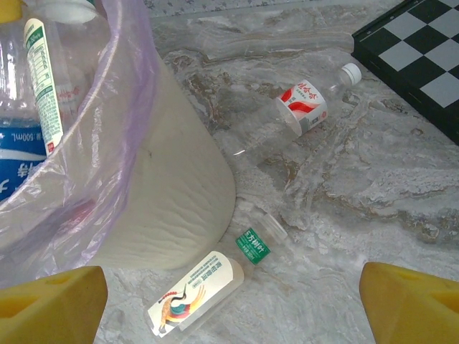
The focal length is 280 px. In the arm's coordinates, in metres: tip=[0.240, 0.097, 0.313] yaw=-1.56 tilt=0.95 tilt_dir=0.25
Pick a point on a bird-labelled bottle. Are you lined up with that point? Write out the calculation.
Bird-labelled bottle: at (208, 287)
Spot straight below the gripper: (311, 303)
Error right in the image ≈ -0.112 m
Error up in the image ≈ 0.018 m
Image right, in the arm's axes = (cos(yaw), sin(yaw)) = (cos(-1.56), sin(-1.56)) = (0.011, -1.000)
Image up, in the arm's axes = (-sin(yaw), cos(yaw)) = (1.000, 0.011)
Move = error right · image right + error up · image up = -0.112 · (0.011, -1.000) + 0.018 · (1.000, 0.011) = (0.017, 0.112) m
New position = tip + move = (0.240, 0.097) + (0.017, 0.112) = (0.257, 0.209) m
Length of the move = √(0.017² + 0.112²) = 0.113 m
Lined up (within 0.02 m)? 0.113 ≥ 0.02, so no
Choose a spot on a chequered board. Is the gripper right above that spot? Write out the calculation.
Chequered board: at (423, 57)
Spot straight below the gripper: (311, 303)
Error right in the image ≈ 0.197 m
Error up in the image ≈ 0.297 m
Image right, in the arm's axes = (cos(yaw), sin(yaw)) = (cos(-1.56), sin(-1.56)) = (0.011, -1.000)
Image up, in the arm's axes = (-sin(yaw), cos(yaw)) = (1.000, 0.011)
Move = error right · image right + error up · image up = 0.197 · (0.011, -1.000) + 0.297 · (1.000, 0.011) = (0.299, -0.194) m
New position = tip + move = (0.240, 0.097) + (0.299, -0.194) = (0.539, -0.097) m
Length of the move = √(0.299² + (-0.194)²) = 0.356 m
Lined up (within 0.02 m)? 0.356 ≥ 0.02, so no
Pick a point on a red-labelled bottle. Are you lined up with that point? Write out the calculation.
Red-labelled bottle: at (305, 104)
Spot straight below the gripper: (311, 303)
Error right in the image ≈ 0.033 m (measured in the arm's xy plane; from this camera angle, the point appears left of the landing spot)
Error up in the image ≈ 0.249 m
Image right, in the arm's axes = (cos(yaw), sin(yaw)) = (cos(-1.56), sin(-1.56)) = (0.011, -1.000)
Image up, in the arm's axes = (-sin(yaw), cos(yaw)) = (1.000, 0.011)
Move = error right · image right + error up · image up = 0.033 · (0.011, -1.000) + 0.249 · (1.000, 0.011) = (0.249, -0.030) m
New position = tip + move = (0.240, 0.097) + (0.249, -0.030) = (0.489, 0.067) m
Length of the move = √(0.249² + (-0.030)²) = 0.251 m
Lined up (within 0.02 m)? 0.251 ≥ 0.02, so no
